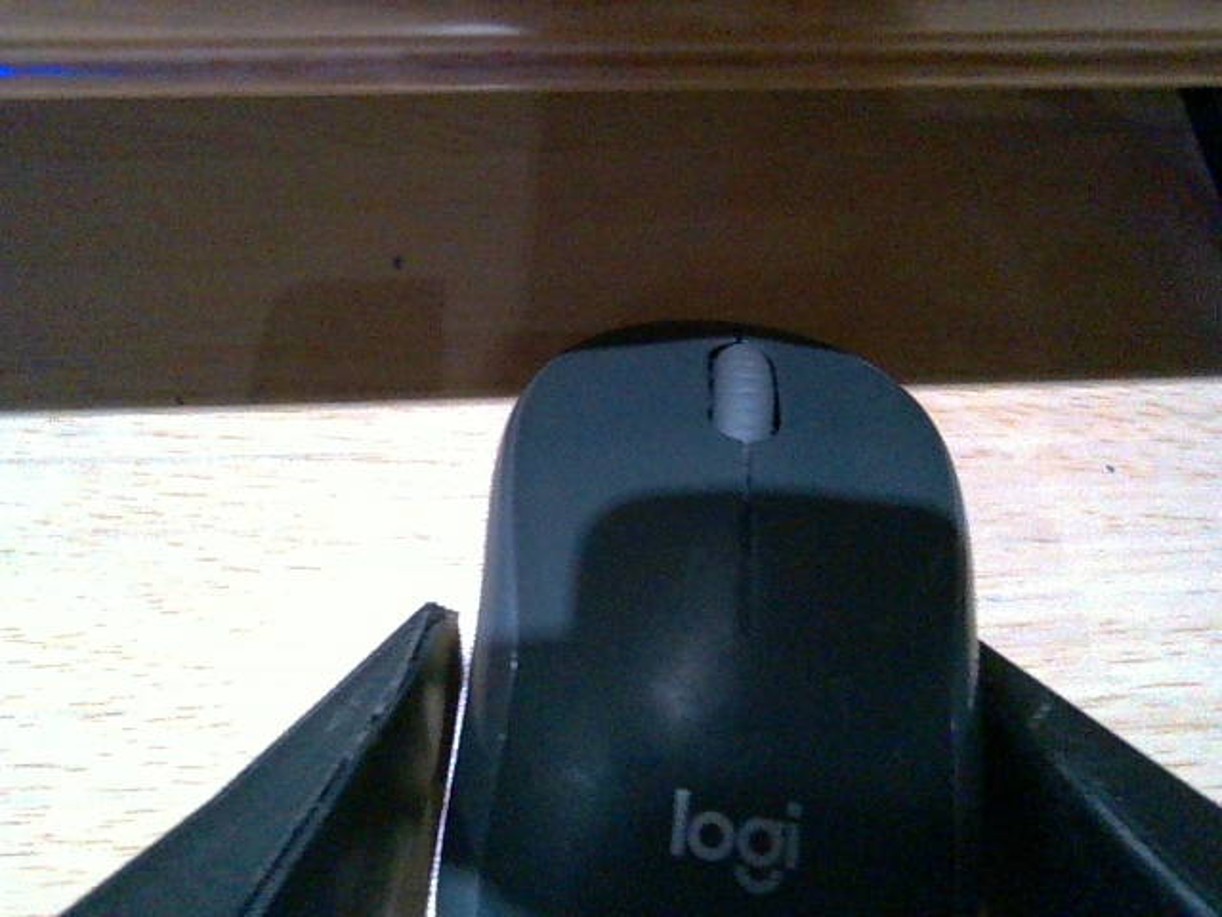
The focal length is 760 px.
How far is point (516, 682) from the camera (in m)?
0.081
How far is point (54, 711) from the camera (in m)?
0.100
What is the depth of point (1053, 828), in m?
0.074
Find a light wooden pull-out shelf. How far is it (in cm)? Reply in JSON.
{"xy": [210, 537], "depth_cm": 11.1}
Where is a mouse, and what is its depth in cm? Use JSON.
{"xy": [734, 629], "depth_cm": 8.0}
